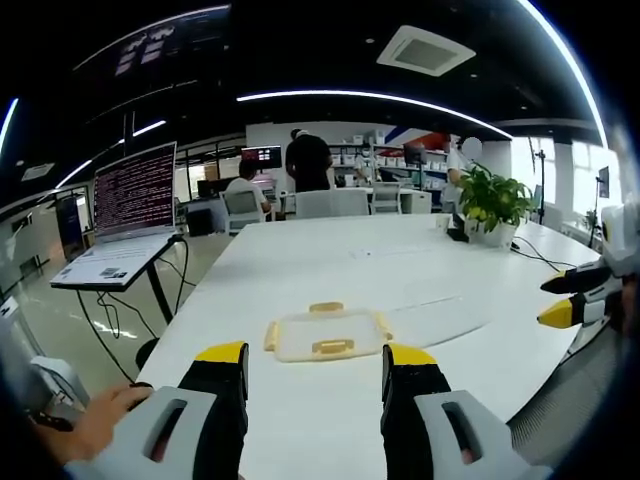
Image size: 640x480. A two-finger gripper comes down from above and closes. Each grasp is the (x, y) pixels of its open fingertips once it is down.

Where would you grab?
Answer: [[308, 354], [356, 348]]

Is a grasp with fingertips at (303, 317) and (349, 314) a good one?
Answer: Yes

